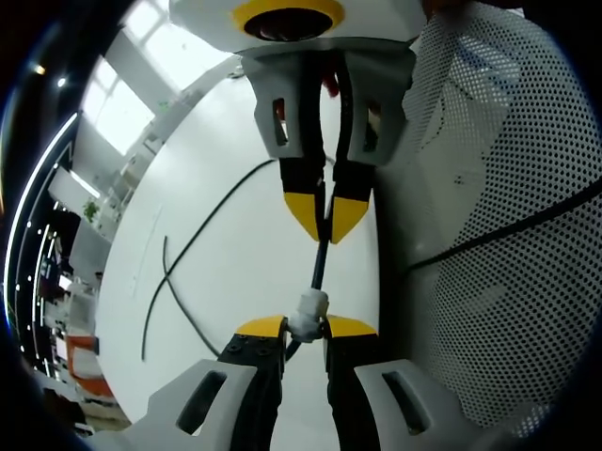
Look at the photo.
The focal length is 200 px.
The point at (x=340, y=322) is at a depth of 9 cm.
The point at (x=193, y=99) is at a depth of 176 cm.
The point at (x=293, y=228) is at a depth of 26 cm.
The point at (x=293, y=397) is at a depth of 16 cm.
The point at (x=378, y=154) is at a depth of 9 cm.
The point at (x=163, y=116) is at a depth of 112 cm.
